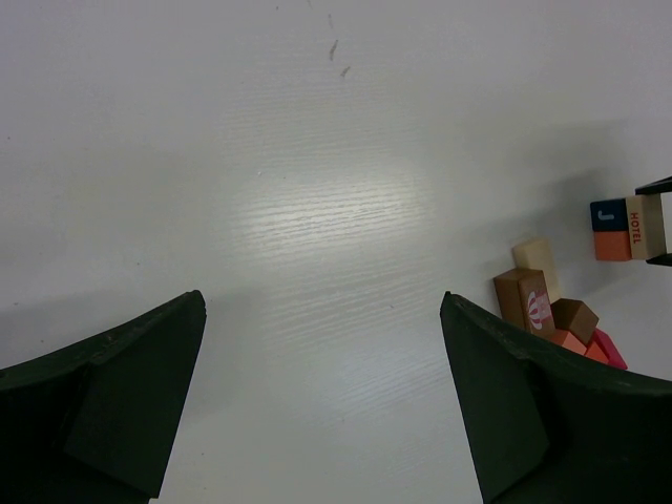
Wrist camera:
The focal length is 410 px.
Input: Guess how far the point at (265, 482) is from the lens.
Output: 28.1 cm
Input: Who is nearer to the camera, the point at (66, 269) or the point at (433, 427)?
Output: the point at (66, 269)
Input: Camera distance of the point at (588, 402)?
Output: 6.3 cm
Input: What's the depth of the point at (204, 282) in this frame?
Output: 26.5 cm
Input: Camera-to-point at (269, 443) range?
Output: 28.2 cm
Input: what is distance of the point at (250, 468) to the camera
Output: 27.7 cm
